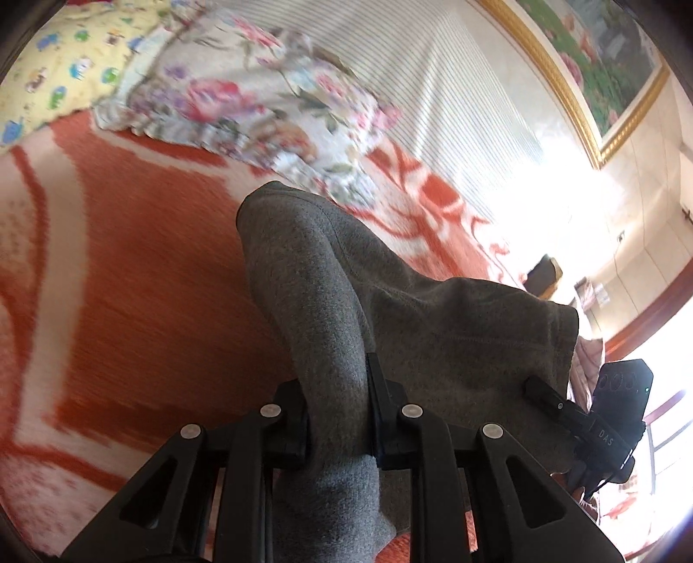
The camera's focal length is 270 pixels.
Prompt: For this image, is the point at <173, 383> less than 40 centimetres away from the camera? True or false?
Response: True.

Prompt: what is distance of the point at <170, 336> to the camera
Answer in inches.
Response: Around 7 inches.

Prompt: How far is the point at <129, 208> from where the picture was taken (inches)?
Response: Around 8 inches.

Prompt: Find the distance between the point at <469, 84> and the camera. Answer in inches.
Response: Around 17 inches.

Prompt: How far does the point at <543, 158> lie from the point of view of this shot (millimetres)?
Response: Around 579 millimetres.

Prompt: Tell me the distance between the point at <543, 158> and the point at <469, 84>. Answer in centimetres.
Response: Around 38 centimetres.

